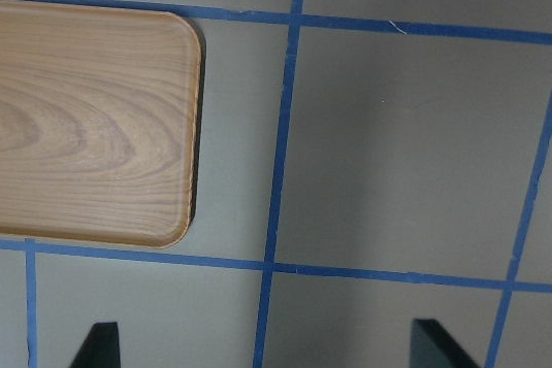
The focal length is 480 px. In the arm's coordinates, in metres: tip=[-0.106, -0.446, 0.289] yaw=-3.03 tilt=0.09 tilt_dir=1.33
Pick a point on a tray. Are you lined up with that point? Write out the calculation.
Tray: at (43, 118)
Where the gripper would land: (248, 159)
Offset right in the picture ≈ -0.194 m
Offset up in the picture ≈ 0.045 m
Picture right, in the arm's axes = (cos(yaw), sin(yaw)) = (cos(-3.03), sin(-3.03)) = (-0.994, -0.111)
Picture up, in the arm's axes = (-sin(yaw), cos(yaw)) = (0.111, -0.994)
Move = offset right × picture right + offset up × picture up = -0.194 × (-0.994, -0.111) + 0.045 × (0.111, -0.994) = (0.198, -0.023) m
New position = tip + move = (-0.106, -0.446) + (0.198, -0.023) = (0.092, -0.469) m
Distance to move = √(0.198² + (-0.023)²) = 0.199 m
Lined up (within 0.02 m)? 0.199 ≥ 0.02, so no
